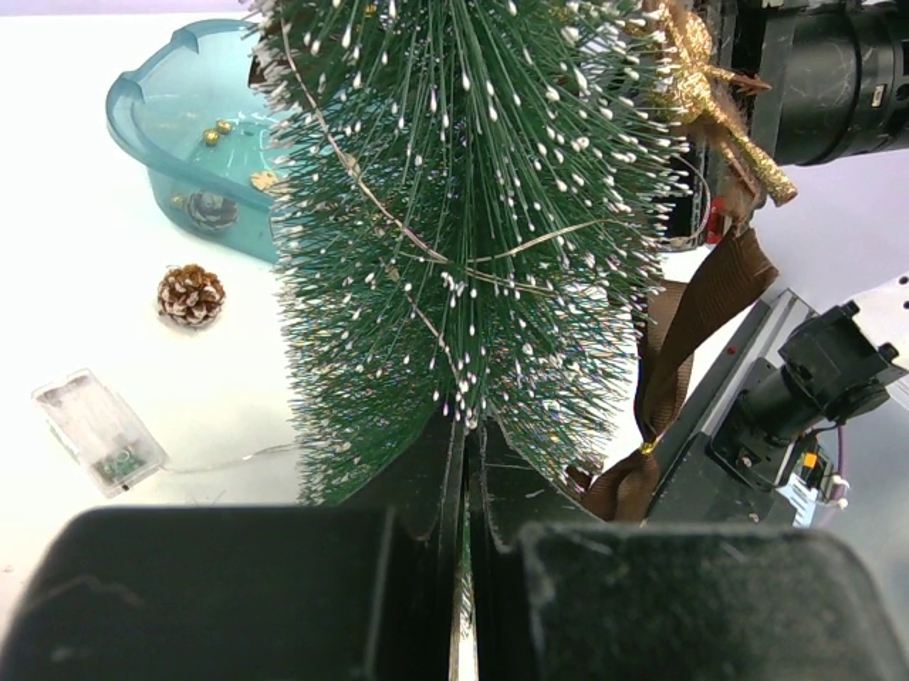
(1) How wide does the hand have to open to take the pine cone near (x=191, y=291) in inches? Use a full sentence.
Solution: The real width of the pine cone near (x=191, y=291) is roughly 1.6 inches.
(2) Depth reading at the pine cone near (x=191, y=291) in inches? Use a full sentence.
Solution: The depth at the pine cone near (x=191, y=291) is 14.9 inches.
